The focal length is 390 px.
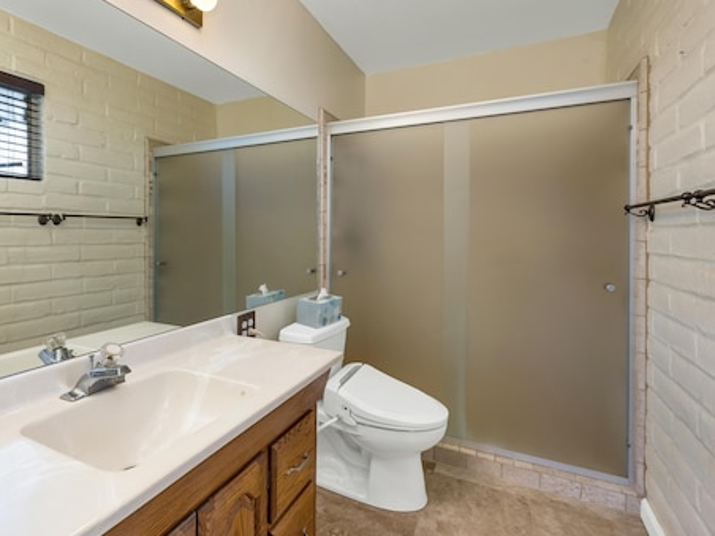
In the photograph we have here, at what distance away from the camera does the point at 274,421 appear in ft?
3.26

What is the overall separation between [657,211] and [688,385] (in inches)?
25.0

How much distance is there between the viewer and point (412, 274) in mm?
2217

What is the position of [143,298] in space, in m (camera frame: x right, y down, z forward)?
(-0.67, 0.09, 1.15)

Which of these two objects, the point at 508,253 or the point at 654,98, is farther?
the point at 508,253

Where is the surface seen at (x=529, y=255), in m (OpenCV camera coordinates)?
(0.79, -0.07, 2.03)

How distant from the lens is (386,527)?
169cm

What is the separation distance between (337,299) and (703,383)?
4.26 feet

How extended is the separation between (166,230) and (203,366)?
1.58 ft

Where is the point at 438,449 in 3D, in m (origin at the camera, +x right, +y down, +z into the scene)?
(0.40, 0.94, 2.18)

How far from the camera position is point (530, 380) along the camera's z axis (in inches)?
81.0

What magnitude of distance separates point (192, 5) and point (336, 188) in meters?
1.24

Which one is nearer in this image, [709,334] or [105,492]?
[105,492]

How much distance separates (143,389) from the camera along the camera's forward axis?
983 mm

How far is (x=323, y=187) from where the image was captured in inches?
89.5

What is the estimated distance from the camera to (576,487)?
6.54 ft

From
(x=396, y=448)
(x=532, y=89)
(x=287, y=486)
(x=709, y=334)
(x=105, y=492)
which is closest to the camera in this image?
(x=105, y=492)

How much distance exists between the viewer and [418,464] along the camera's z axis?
6.02ft

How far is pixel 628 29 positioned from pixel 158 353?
8.05 ft

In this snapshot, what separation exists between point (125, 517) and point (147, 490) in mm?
44

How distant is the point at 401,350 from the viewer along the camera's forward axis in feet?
7.42

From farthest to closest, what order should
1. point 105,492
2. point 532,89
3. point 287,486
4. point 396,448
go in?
point 532,89, point 396,448, point 287,486, point 105,492

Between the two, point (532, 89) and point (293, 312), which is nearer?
point (293, 312)
